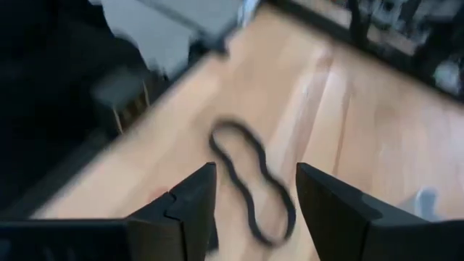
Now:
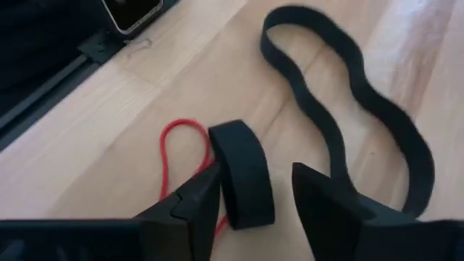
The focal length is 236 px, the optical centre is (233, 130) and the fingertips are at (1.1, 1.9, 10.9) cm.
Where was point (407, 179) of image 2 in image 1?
[286, 223]
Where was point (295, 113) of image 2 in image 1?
[229, 185]
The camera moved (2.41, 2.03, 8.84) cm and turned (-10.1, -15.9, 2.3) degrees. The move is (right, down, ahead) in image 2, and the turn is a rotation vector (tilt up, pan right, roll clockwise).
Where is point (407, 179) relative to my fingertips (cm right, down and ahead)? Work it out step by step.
Match in image 1: (286, 223)
Lens distortion: small
With the camera's turn undone = (286, 223) rotated by (10.1, 15.9, -2.3) degrees = (360, 181)
Shift in x = 360 - 407 = -47 px
Pixels from centre = 360 - 233 = 127 px
Depth = (focal length × move right - pixels from centre × move ahead) / shift = (236 × 2.41 - 127 × 8.84) / (-47) = (568.76 - 1122.68) / (-47) = -553.92 / (-47) = 11.8 cm
Right of the camera = (x - centre x) × depth / focal length = (407 - 233) × 11.8 / 236 = 8.7 cm
Down from the camera = (y - centre y) × depth / focal length = (179 - 130) × 11.8 / 236 = 2.5 cm
From the fingertips = (right, down, depth) - fingertips = (8.7, 2.5, 11.8) - (1.1, 1.9, 10.9) = (7.6, 0.6, 0.9) cm
If I closed now, would that point be between the fingertips? no
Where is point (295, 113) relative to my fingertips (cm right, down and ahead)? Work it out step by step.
Match in image 1: (229, 185)
Lens distortion: small
With the camera's turn undone = (229, 185) rotated by (10.1, 15.9, -2.3) degrees = (297, 142)
Shift in y = 142 - 113 = 29 px
Pixels from centre = 142 - 130 = 12 px
Depth = (focal length × move down - pixels from centre × move ahead) / shift = (236 × 2.03 - 12 × 8.84) / 29 = (479.08 - 106.08) / 29 = 373 / 29 = 12.9 cm
Right of the camera = (x - centre x) × depth / focal length = (295 - 233) × 12.9 / 236 = 3.4 cm
Down from the camera = (y - centre y) × depth / focal length = (113 - 130) × 12.9 / 236 = -0.9 cm
From the fingertips = (right, down, depth) - fingertips = (3.4, -0.9, 12.9) - (1.1, 1.9, 10.9) = (2.3, -2.8, 2.0) cm
If I closed now, would that point be between the fingertips? no
